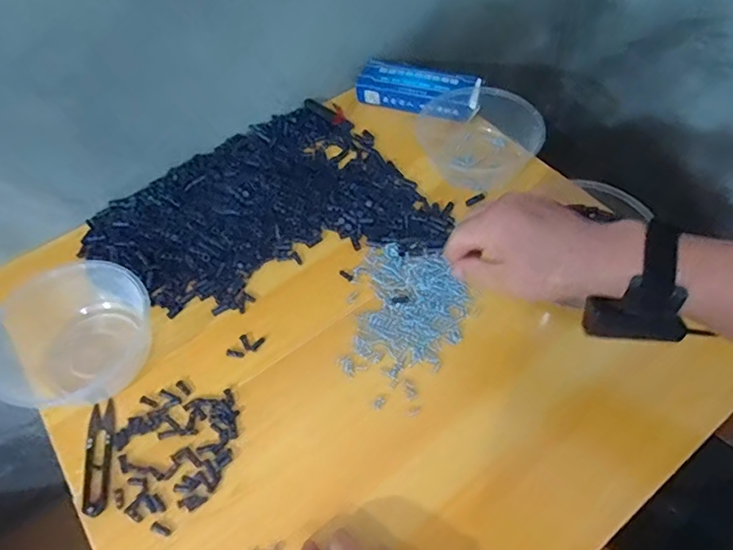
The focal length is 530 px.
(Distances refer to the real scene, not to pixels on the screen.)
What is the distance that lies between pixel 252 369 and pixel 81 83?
32.9cm

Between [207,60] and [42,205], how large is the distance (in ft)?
0.791

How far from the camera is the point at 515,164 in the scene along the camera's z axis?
0.619m

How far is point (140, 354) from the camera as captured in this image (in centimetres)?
53.2

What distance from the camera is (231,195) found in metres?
0.596

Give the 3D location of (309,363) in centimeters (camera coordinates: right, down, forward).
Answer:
(-5.5, 8.5, 51.1)

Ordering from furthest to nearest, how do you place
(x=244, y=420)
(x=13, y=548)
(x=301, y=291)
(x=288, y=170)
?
(x=13, y=548)
(x=288, y=170)
(x=301, y=291)
(x=244, y=420)

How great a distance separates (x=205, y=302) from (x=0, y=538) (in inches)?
26.85

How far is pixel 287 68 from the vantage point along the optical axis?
67.5 centimetres

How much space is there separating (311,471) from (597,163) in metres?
0.798

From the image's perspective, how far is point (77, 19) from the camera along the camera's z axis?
0.496 m

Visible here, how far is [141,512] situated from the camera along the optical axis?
1.478ft

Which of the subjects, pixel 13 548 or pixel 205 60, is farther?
pixel 13 548

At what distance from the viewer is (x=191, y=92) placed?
0.610 m

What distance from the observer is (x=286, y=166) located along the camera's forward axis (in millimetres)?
635

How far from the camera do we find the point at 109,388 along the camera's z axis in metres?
0.514

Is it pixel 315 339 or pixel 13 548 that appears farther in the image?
pixel 13 548

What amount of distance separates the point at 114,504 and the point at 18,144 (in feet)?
1.178

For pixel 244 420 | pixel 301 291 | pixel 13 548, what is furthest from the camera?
pixel 13 548

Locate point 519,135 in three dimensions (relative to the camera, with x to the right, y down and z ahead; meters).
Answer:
(0.190, -0.173, 0.648)

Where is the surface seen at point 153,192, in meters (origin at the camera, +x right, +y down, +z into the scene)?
(-0.249, -0.096, 0.632)

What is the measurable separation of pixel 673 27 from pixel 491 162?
40.5 cm

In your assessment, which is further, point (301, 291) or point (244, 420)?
point (301, 291)
